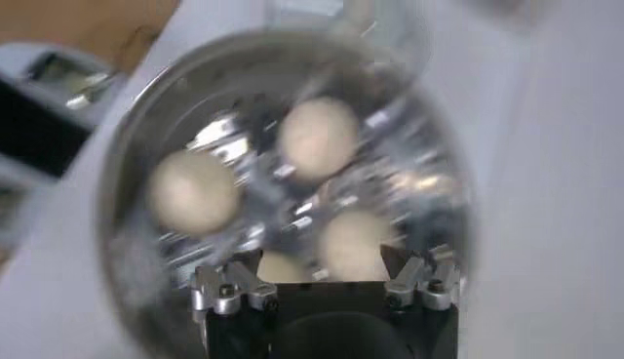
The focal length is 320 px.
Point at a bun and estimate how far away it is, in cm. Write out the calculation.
Location: (319, 138)
Opposite edges: (285, 159), (352, 115)
Apparent size = √((352 − 285)² + (159 − 115)²) = 80 px
Physical size ≈ 7.7 cm
Distance from the camera = focal length × physical size / apparent size = 320 × 7.7 / 80 = 30.8 cm
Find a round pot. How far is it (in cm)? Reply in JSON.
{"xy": [137, 166], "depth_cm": 26.3}
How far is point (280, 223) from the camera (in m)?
0.31
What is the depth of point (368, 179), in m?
0.33
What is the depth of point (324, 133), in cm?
28.9
